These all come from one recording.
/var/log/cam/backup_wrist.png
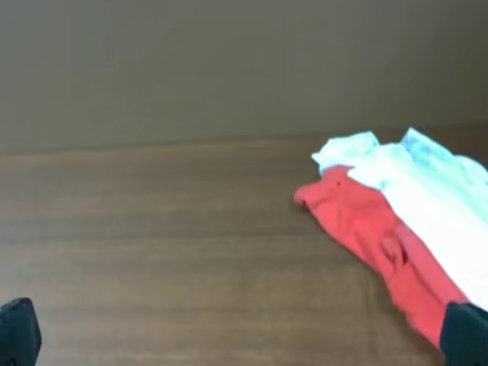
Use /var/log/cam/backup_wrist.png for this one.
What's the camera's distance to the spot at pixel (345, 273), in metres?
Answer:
0.370 meters
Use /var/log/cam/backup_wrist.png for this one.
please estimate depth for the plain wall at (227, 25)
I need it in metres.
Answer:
0.546 meters
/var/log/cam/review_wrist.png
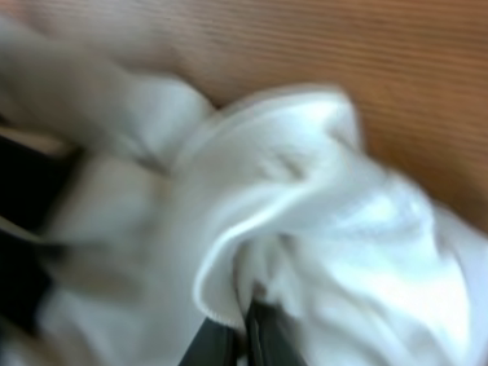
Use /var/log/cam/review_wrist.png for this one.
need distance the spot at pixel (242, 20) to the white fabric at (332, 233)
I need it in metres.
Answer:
0.077 meters
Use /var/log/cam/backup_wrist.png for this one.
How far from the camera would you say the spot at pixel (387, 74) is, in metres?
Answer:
0.567 meters
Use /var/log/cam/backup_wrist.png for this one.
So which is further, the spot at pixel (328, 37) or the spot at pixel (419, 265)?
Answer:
The spot at pixel (328, 37)
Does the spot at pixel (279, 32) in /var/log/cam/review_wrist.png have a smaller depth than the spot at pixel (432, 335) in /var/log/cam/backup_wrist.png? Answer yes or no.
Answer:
Yes
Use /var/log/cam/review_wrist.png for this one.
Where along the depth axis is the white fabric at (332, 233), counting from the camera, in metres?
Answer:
0.114 meters
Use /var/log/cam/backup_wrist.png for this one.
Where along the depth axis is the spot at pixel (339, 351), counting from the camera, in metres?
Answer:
0.305 meters
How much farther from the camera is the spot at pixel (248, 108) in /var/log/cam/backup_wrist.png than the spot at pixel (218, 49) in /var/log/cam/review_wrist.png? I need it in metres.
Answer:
0.465 meters
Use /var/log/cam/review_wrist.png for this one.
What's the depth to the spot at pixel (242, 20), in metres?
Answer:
0.139 meters
